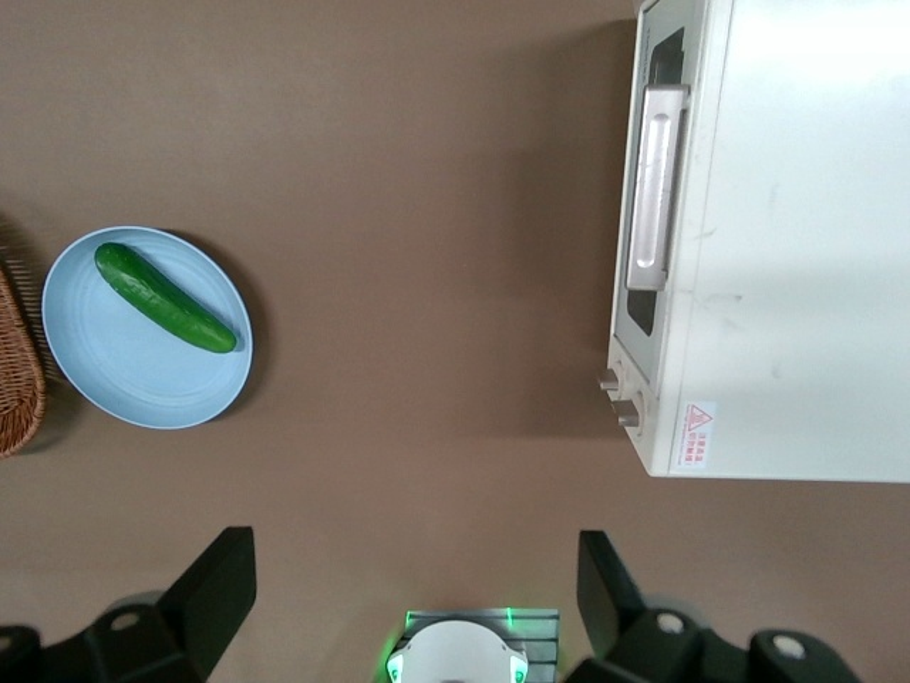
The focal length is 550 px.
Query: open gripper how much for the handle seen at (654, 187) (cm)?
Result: 2.4 centimeters
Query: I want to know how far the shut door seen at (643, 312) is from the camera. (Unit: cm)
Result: Somewhere near 44.7 centimeters.
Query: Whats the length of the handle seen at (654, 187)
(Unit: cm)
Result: I make the handle seen at (654, 187) about 13.4 centimeters.
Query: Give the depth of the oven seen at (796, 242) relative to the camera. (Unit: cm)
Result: Close to 35.4 centimeters.
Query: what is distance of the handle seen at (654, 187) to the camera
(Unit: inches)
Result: About 14.3 inches.
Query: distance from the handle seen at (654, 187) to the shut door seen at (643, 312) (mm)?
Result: About 117 millimeters.
